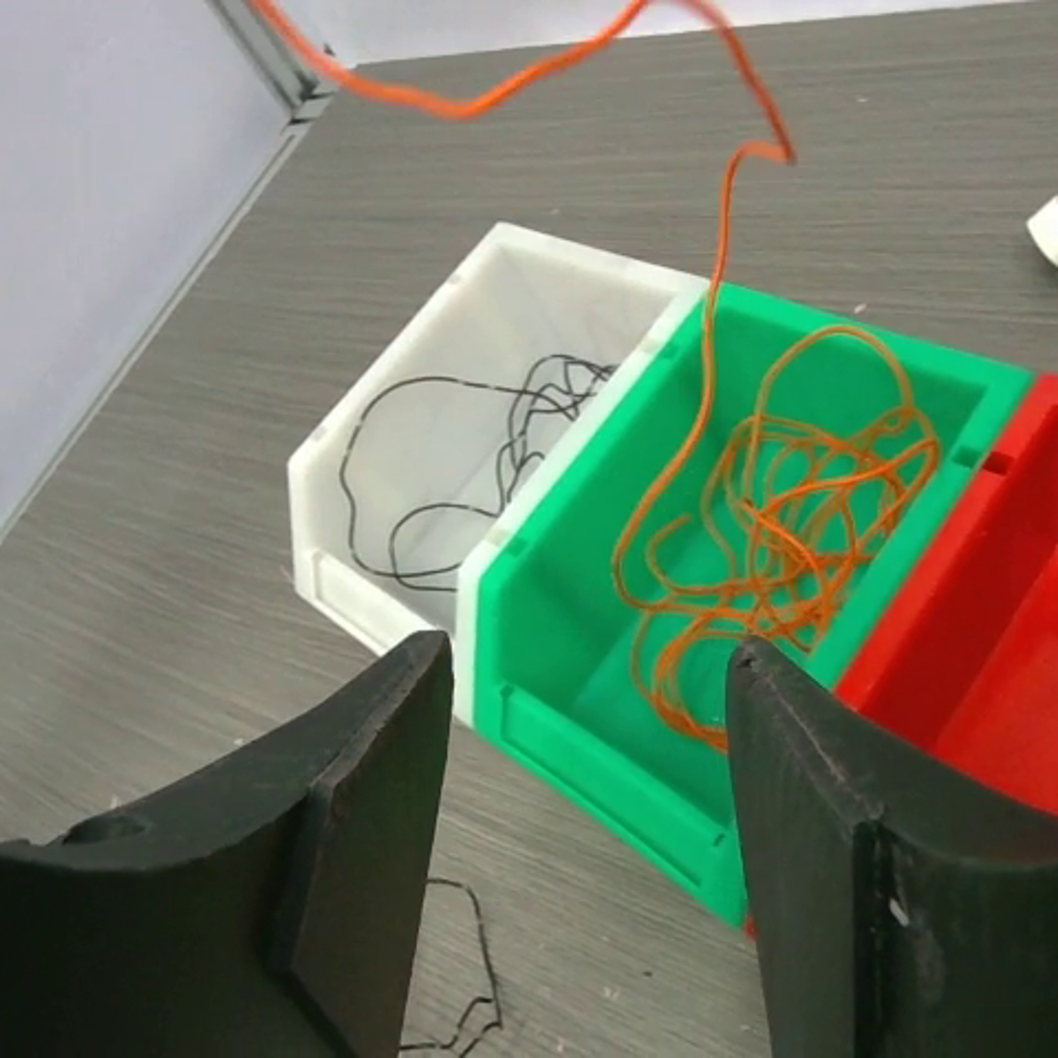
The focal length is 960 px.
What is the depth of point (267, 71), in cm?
77.4
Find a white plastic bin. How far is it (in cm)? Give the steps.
Location: (545, 298)
Endpoints: (354, 636), (568, 244)
Span in the image = sqrt((568 - 354)^2 + (636 - 244)^2) = 447 px
True span ≈ 18.3 cm
Distance = focal length * true span / span in the image = 960 * 18.3 / 447 = 39.3 cm
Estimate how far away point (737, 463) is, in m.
0.38
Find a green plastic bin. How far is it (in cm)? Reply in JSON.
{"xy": [552, 651], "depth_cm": 34.5}
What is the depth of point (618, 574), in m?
0.35
